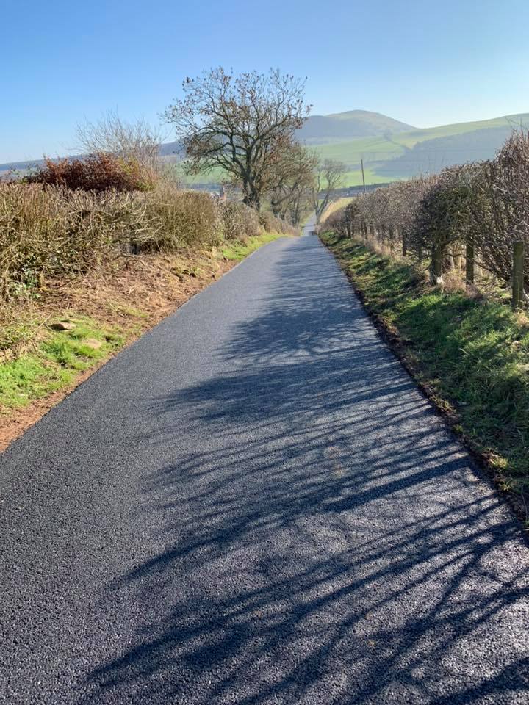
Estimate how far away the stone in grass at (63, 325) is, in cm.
753.5
